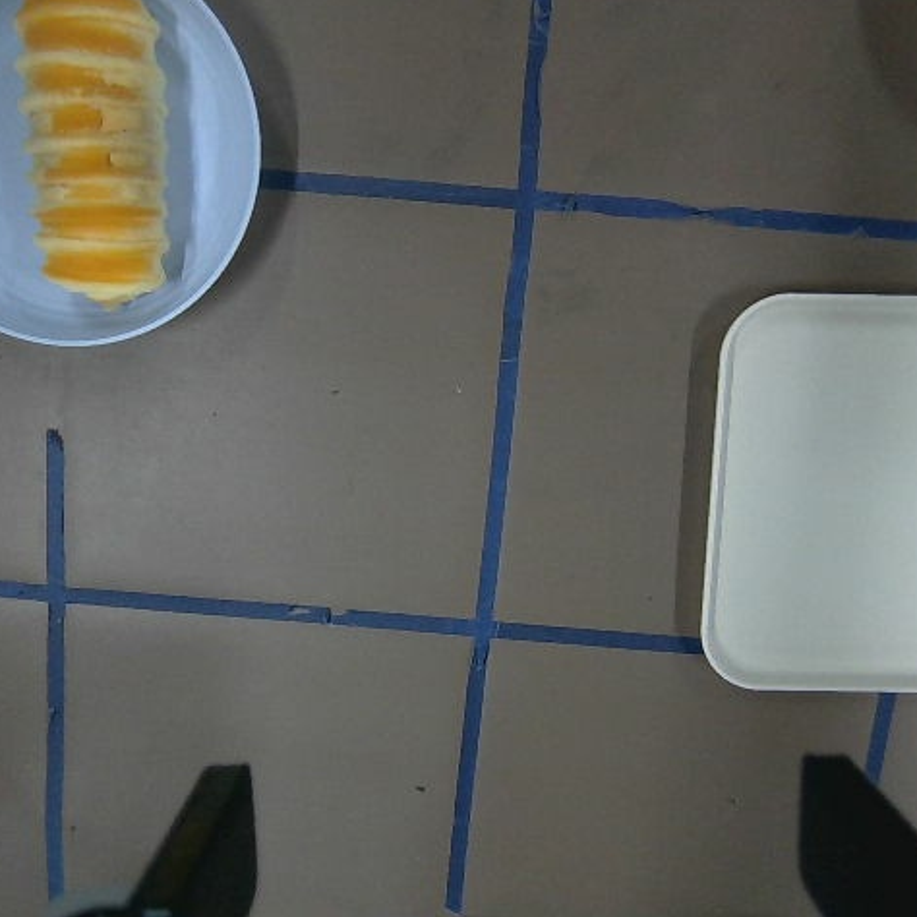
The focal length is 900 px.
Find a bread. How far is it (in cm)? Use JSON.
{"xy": [91, 72], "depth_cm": 41.9}
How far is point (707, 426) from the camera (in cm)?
48.9
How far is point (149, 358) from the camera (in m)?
0.488
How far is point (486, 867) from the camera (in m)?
0.539
